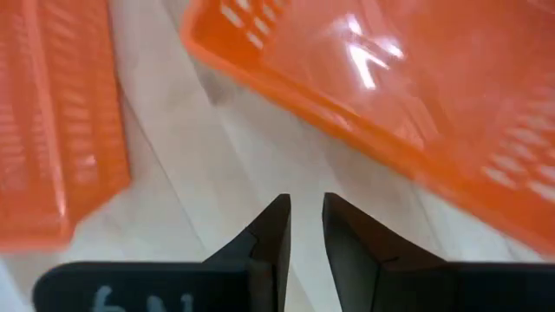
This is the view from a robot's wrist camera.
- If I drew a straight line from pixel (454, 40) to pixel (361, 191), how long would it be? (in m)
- approx. 0.09 m
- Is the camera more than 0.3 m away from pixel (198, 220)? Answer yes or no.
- no
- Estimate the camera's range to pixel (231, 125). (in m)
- approx. 0.17 m
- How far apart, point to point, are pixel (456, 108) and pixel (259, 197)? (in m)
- approx. 0.12 m
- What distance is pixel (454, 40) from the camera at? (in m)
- approx. 0.14 m
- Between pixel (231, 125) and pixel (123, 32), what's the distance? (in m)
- approx. 0.09 m
